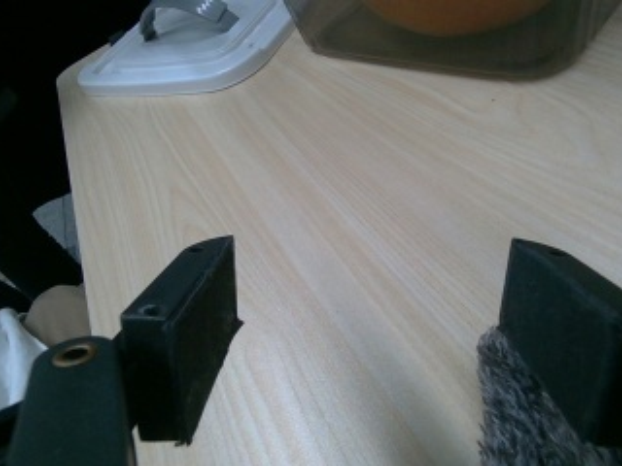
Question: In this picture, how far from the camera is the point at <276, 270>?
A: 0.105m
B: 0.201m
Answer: B: 0.201m

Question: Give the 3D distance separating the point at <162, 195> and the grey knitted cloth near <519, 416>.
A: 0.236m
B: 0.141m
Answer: A: 0.236m

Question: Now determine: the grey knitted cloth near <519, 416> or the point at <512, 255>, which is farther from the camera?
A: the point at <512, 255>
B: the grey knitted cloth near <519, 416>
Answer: B: the grey knitted cloth near <519, 416>

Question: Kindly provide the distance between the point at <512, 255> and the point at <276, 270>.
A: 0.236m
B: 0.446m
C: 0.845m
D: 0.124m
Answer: D: 0.124m

